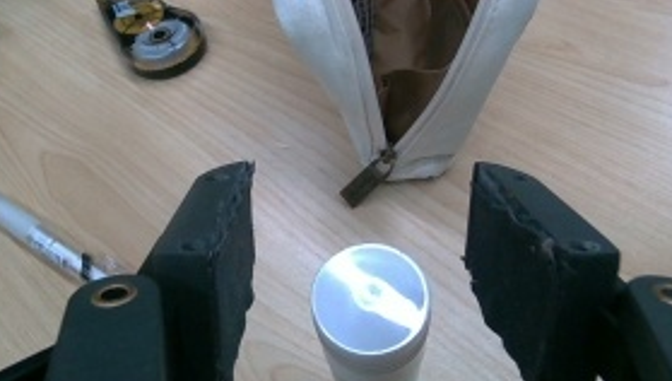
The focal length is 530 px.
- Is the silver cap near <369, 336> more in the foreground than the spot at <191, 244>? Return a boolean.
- false
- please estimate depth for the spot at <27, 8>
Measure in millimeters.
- 350 millimeters
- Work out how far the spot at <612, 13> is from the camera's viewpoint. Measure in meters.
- 0.292 meters
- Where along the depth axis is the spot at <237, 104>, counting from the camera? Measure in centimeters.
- 27.8 centimeters
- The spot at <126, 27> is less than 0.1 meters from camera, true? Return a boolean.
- false
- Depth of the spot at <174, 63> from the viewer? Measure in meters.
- 0.289 meters
